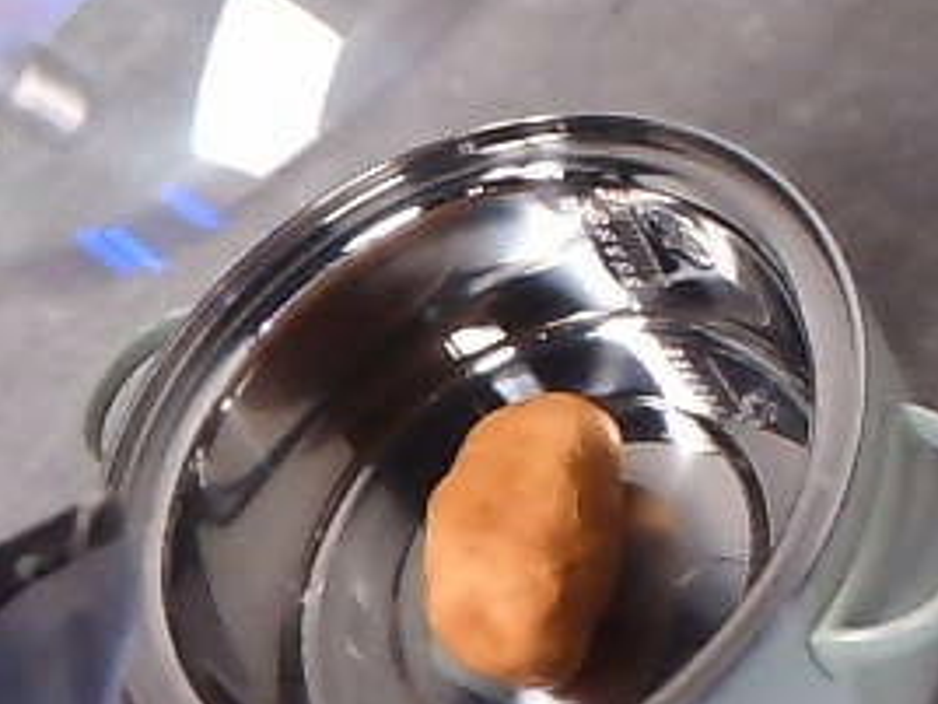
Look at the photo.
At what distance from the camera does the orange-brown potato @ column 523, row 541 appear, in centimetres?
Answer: 45.9 cm or so.
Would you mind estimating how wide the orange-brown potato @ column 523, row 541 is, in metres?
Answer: 0.061 m, roughly.
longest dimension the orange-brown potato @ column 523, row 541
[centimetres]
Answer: I make the orange-brown potato @ column 523, row 541 about 8.9 cm.
